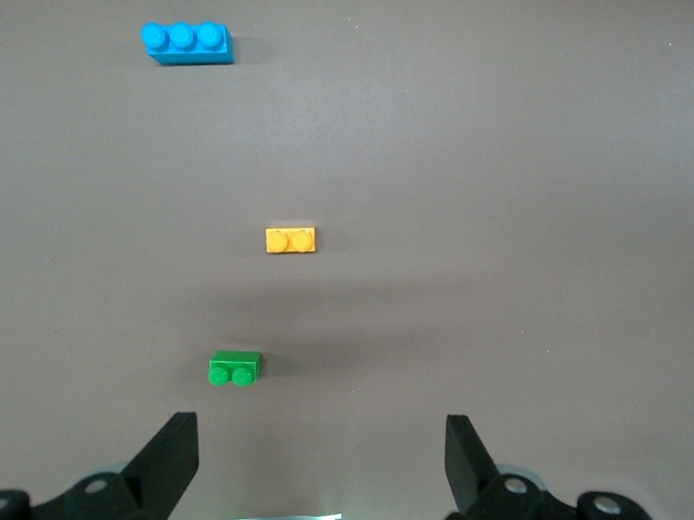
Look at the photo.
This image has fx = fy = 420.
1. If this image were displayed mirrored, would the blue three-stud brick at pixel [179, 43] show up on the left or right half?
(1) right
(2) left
(1) right
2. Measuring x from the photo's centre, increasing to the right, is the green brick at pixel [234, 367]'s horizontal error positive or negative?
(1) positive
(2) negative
(2) negative
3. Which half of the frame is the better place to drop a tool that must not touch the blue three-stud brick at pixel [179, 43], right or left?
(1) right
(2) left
(1) right
